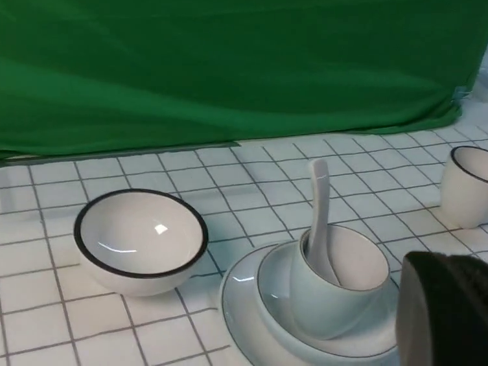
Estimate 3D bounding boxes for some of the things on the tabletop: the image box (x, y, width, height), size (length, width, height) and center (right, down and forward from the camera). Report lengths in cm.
white bowl with black rim: [73, 189, 135, 107], [10.9, 10.8, 5.4], [-9.0, 6.1, 51.0] cm

